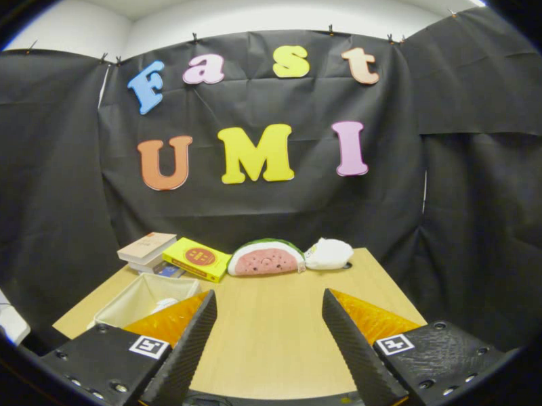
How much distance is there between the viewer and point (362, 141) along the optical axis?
0.994 m

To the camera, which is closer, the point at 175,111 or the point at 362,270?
the point at 362,270

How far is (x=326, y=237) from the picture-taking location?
1.093 meters

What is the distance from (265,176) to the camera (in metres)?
1.067

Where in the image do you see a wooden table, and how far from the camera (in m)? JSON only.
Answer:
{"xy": [267, 336], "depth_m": 0.453}

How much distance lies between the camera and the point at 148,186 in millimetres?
1106

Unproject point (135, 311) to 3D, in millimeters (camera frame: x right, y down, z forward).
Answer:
(-385, 357, 454)

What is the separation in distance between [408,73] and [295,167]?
1006mm

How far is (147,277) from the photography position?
1.769ft

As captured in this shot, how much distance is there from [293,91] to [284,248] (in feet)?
2.896

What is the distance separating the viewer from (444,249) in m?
0.853

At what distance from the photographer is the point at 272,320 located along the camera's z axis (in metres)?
0.521

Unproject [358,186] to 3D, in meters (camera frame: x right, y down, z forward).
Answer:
(0.443, -0.095, 1.041)

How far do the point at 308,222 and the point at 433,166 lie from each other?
774 millimetres

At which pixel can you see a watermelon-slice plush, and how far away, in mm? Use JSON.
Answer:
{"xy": [265, 258], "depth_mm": 799}

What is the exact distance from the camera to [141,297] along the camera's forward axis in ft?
1.641

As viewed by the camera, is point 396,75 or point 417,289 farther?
point 417,289

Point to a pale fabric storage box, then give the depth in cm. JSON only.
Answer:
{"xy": [142, 294], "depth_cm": 51.2}

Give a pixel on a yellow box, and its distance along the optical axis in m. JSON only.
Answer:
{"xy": [196, 258], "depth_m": 0.812}

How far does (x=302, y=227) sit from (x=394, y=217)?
1.695 ft

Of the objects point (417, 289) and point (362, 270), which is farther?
point (417, 289)
